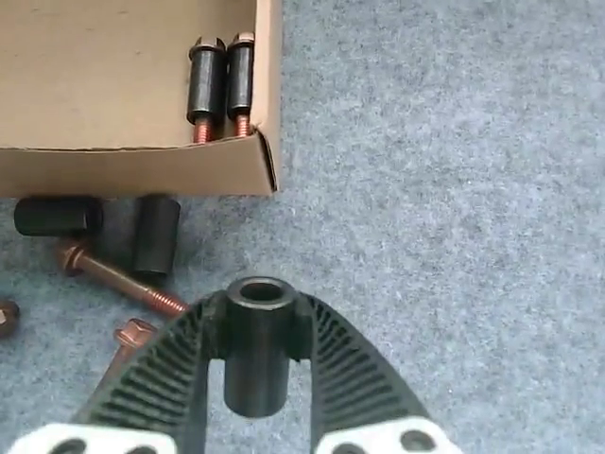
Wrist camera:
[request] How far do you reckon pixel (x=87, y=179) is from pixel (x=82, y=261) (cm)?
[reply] 3.7 centimeters
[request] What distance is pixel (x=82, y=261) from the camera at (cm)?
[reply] 19.0 centimeters
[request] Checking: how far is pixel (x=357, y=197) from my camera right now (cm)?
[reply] 20.7 centimeters
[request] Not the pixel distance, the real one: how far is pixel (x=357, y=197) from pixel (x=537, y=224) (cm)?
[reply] 8.5 centimeters
